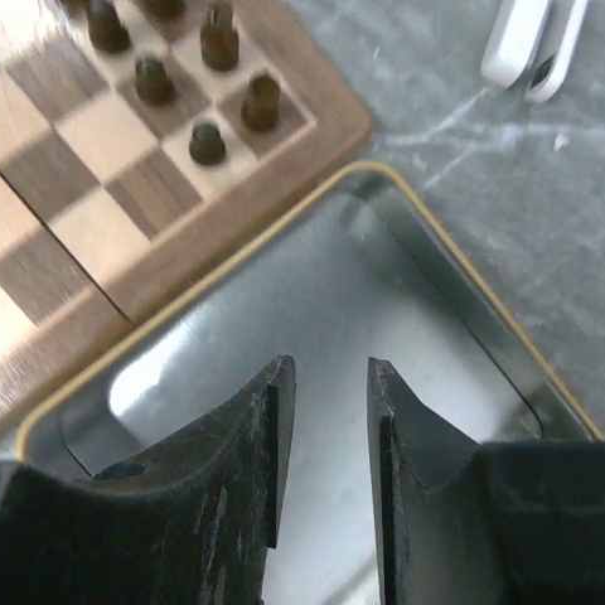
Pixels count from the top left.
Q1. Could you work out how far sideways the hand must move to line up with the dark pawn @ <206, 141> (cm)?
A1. Left by 5.2 cm

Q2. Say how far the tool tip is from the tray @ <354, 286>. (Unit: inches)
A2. 5.1 in

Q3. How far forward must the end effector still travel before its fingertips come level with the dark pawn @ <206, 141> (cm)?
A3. 10.6 cm

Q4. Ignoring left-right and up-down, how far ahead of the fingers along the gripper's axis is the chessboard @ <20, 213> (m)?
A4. 0.088 m

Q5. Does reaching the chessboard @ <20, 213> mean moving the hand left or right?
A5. Left

